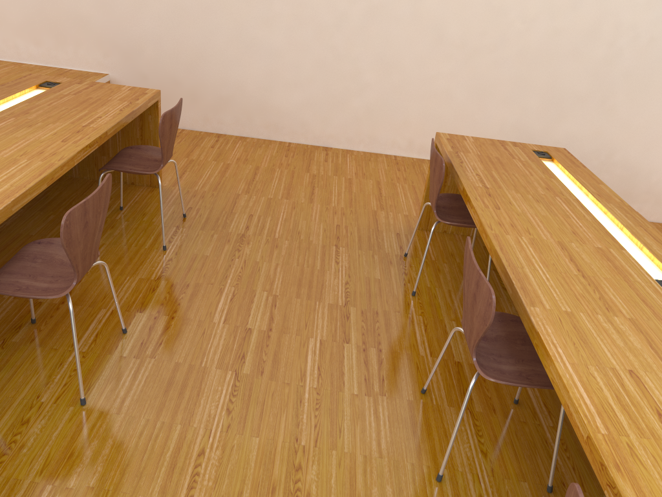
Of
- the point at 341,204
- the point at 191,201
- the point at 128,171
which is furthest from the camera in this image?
the point at 341,204

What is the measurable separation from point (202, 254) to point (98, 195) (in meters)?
1.13

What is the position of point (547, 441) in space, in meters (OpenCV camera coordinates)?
(0.77, 0.69, 2.04)

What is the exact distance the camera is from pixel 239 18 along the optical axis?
4361 mm

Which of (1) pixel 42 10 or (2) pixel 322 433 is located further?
(1) pixel 42 10

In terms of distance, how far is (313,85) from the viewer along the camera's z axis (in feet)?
15.0

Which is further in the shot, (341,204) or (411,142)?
(411,142)

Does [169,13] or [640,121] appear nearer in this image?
[169,13]

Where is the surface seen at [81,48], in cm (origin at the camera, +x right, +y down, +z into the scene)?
(-195, -156, 449)

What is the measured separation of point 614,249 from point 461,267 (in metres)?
1.10

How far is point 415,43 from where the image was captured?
4.42 metres

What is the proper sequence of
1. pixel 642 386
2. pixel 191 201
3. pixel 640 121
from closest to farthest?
pixel 642 386
pixel 191 201
pixel 640 121

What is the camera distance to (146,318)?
94.5 inches

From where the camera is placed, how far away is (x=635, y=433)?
1.24m

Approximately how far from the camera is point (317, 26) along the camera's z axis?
4373 mm

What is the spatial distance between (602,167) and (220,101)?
323 centimetres

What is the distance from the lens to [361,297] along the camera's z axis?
2.75m

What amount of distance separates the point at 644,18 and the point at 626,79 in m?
0.45

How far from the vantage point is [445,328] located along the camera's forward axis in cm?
260

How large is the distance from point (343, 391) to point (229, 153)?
268 centimetres

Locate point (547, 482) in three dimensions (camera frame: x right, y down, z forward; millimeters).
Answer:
(710, 765, 1877)

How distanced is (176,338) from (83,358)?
13.7 inches

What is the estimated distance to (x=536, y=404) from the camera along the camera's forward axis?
7.26 feet
